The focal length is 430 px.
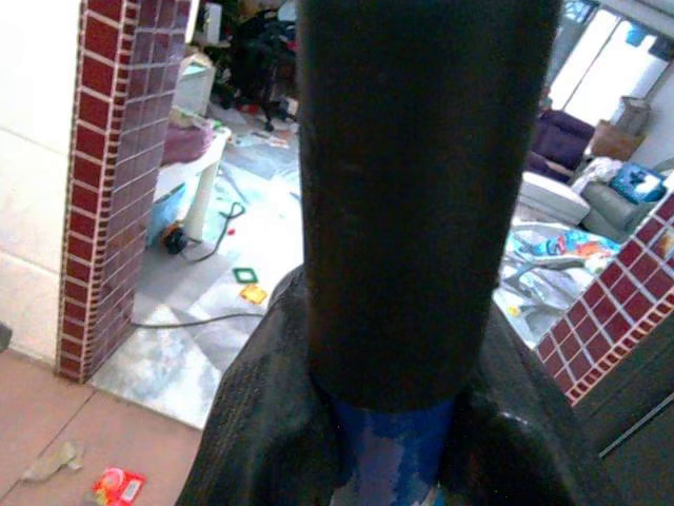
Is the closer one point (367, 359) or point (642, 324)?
point (367, 359)

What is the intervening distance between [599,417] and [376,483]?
33.24 inches

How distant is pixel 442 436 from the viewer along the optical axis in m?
0.06

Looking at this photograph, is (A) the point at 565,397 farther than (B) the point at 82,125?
No

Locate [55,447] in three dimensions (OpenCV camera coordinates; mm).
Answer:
(-506, 361, 762)

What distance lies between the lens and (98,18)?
1.770 feet

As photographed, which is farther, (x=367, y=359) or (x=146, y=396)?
(x=146, y=396)

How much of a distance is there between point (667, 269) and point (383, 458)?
0.80 m

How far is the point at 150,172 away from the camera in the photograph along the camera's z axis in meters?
0.75

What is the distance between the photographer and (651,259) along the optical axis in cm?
71.3

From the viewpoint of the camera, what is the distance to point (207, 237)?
4.593 feet

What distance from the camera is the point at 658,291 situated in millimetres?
668

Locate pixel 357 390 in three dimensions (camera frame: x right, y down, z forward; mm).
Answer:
(3, 19, 56)

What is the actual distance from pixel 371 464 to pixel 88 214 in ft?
2.40

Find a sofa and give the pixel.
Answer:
(608, 205)

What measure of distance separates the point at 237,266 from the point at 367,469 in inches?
51.72

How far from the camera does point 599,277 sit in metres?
0.83

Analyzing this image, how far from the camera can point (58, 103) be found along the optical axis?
0.60 m
